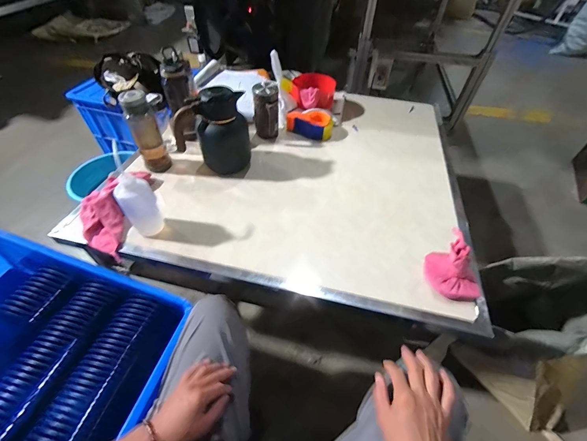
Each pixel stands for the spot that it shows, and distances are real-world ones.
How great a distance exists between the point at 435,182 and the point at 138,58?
139.8cm

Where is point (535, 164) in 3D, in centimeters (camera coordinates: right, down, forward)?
(156.8, -36.2, 180.6)

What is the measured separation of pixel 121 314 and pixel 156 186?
1.227ft

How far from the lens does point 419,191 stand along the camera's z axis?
861 millimetres

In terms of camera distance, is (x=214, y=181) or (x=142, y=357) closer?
(x=142, y=357)

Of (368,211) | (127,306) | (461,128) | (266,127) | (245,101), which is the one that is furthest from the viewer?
(461,128)

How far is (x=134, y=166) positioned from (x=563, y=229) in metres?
2.090

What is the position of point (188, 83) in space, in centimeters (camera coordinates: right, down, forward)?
(-33.9, -44.3, 90.0)

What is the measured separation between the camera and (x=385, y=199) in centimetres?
84.0

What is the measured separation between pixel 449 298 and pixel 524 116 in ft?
7.299

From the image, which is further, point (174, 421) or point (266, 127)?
point (266, 127)

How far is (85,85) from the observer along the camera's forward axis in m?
1.450

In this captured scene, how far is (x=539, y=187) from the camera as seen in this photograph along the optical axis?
5.705 ft

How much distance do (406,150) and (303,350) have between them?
2.687 ft

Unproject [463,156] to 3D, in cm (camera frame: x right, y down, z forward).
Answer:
(114.8, -43.5, 188.1)

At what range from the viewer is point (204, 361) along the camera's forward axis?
1.817ft

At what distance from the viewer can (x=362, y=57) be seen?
5.149 feet

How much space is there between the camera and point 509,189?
1.512 metres

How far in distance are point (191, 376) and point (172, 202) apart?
0.453m

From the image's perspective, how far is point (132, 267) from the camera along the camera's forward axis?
0.841 m

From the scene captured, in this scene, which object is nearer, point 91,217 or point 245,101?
point 91,217

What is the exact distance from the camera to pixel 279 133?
1.067 meters

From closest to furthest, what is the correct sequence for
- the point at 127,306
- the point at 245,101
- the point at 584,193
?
the point at 127,306, the point at 245,101, the point at 584,193
